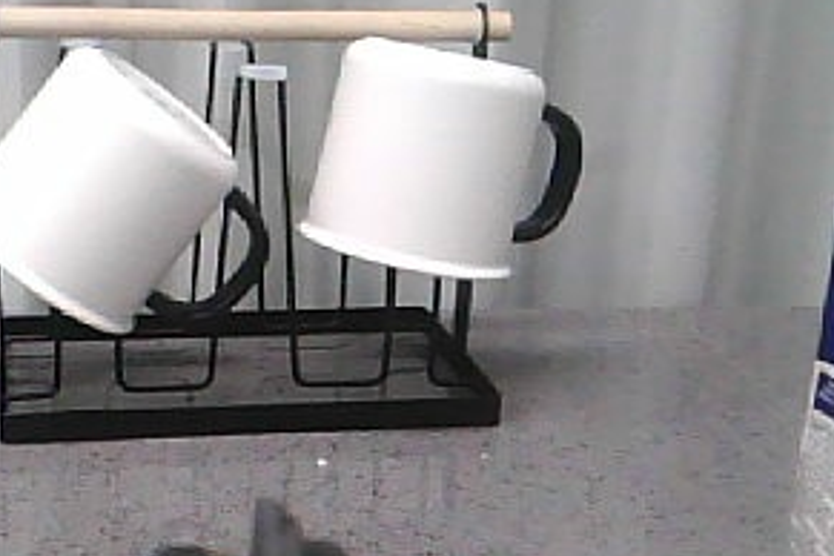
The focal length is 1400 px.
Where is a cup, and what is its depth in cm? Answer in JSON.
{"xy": [104, 181], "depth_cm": 54.9}
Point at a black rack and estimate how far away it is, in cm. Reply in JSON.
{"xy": [293, 362], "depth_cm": 68.5}
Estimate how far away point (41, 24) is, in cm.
60.8
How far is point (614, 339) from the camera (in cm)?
76.1
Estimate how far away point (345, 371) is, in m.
0.693
